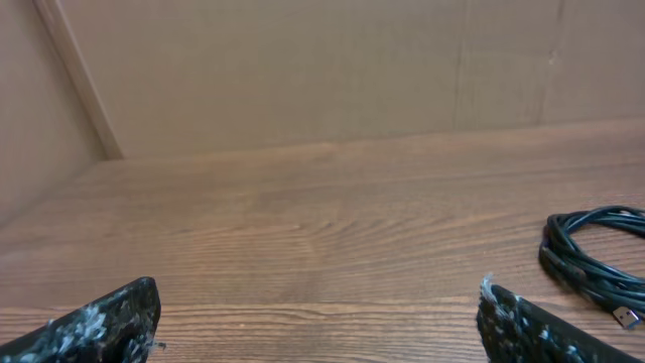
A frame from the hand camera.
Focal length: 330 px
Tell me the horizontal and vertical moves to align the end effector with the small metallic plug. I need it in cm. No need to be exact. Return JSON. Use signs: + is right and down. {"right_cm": 23, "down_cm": 13}
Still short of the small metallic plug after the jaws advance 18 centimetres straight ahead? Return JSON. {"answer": false}
